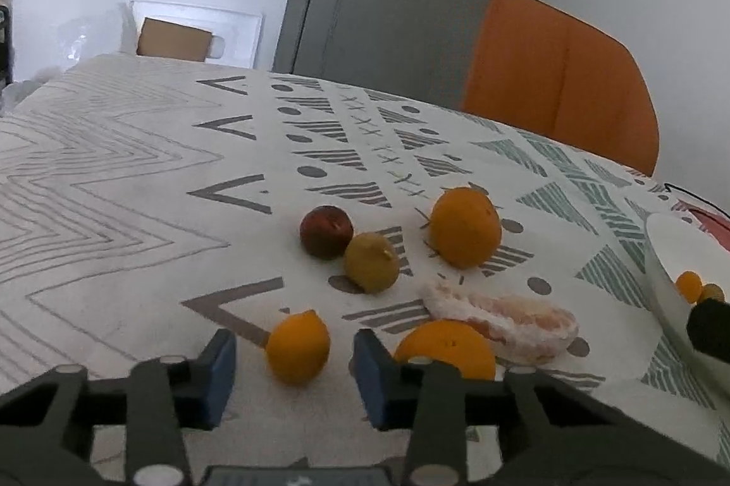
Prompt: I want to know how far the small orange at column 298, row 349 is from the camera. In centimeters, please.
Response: 15.5 centimeters

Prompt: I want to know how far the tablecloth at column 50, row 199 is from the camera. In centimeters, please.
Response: 21.6 centimeters

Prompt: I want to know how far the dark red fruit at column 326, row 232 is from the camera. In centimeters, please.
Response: 22.1 centimeters

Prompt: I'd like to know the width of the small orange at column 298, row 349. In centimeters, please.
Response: 2.6 centimeters

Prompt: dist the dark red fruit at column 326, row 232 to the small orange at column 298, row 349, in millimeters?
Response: 78 millimeters

